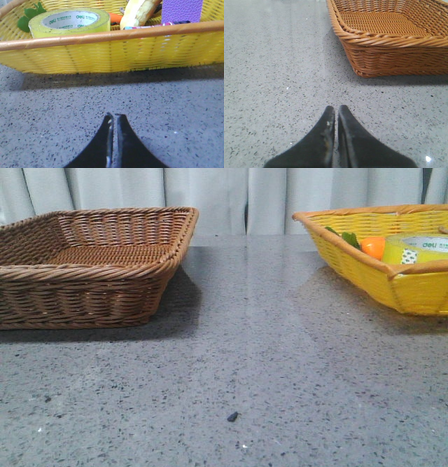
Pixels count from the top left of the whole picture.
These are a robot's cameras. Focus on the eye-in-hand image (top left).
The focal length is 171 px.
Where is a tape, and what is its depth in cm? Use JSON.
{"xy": [70, 21], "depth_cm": 28.4}
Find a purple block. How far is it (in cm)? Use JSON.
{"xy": [182, 10], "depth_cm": 27.6}
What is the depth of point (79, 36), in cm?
16.4
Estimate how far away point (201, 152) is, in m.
0.143
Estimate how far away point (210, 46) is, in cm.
18.8
